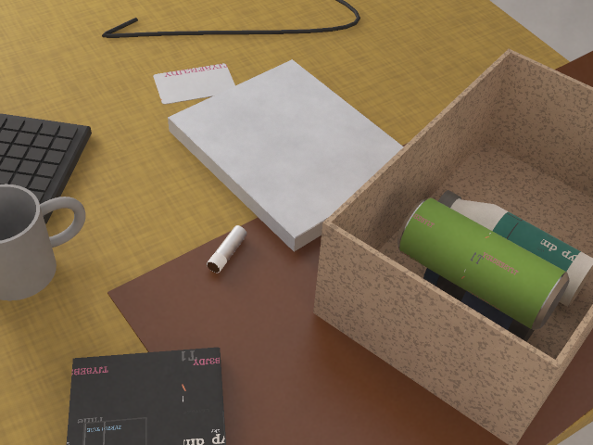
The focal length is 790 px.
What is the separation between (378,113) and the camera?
0.888m

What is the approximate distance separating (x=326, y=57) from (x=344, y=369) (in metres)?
0.430

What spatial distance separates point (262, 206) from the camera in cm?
75.4

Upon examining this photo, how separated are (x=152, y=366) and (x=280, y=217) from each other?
0.620 feet

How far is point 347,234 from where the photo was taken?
0.604 m

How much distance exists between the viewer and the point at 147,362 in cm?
64.3

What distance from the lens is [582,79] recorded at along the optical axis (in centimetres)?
94.3

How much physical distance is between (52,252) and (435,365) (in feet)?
1.143

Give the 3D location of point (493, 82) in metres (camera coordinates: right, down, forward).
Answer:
(0.192, -0.137, 0.772)

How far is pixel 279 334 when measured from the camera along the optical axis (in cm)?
68.4

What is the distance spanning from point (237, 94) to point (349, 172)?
16.4cm

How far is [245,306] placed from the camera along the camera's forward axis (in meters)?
0.702

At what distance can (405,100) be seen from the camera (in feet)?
2.969

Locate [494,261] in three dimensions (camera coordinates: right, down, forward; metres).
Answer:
(0.155, 0.031, 0.621)

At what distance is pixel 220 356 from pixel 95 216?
210 millimetres

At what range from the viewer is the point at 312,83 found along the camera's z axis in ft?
2.887

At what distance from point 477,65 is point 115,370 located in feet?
1.879

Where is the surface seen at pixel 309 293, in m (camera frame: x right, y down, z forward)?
(0.011, 0.064, 0.714)
